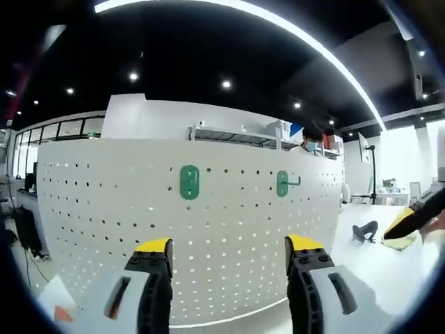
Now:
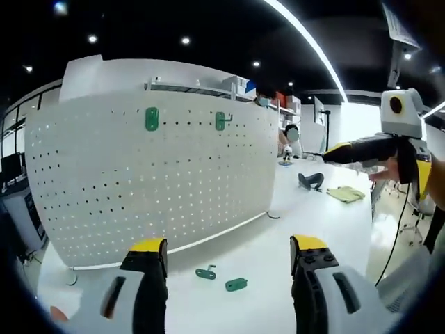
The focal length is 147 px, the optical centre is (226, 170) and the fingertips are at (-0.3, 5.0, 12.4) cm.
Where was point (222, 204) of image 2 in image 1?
[276, 271]
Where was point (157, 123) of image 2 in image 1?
[199, 188]
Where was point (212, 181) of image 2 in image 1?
[268, 246]
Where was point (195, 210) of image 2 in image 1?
[241, 281]
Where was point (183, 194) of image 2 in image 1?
[229, 263]
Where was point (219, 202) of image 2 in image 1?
[273, 270]
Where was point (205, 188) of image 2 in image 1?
[258, 255]
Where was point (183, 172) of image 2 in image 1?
[231, 238]
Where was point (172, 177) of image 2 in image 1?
[215, 244]
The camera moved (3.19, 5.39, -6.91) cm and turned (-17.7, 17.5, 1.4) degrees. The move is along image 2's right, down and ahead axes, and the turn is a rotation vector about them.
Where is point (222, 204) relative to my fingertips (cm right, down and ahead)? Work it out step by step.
In image 1: (276, 271)
Lens distortion: too large to triangulate
Depth ~ 38.5 cm
Right of the camera = (x - centre x) * depth / focal length = (222 - 226) * 38.5 / 147 = -1.0 cm
Down from the camera = (y - centre y) * depth / focal length = (204 - 170) * 38.5 / 147 = 8.9 cm
Offset = (right, down, depth) - fingertips = (-1.0, 8.9, 38.5) - (-0.3, 5.0, 12.4) = (-0.7, 3.9, 26.1) cm
Between the fingers? no
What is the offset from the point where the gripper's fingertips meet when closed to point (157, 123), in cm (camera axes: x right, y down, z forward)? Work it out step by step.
In image 1: (199, 188)
Lens distortion: too large to triangulate
Depth ~ 24.4 cm
Right of the camera ~ -12.9 cm
Down from the camera ~ -8.8 cm
Offset = (right, down, depth) - fingertips = (-12.9, -8.8, 24.4) - (-0.3, 5.0, 12.4) = (-12.6, -13.8, 12.0) cm
Between the fingers? no
